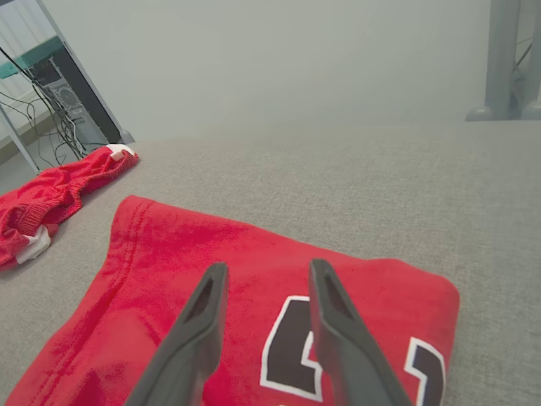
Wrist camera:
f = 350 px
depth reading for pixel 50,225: 37.5cm
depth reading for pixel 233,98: 72.8cm
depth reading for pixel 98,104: 121.8cm
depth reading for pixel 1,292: 33.1cm
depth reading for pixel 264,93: 68.9cm
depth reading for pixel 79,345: 19.3cm
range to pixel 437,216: 22.9cm
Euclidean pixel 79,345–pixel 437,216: 23.7cm
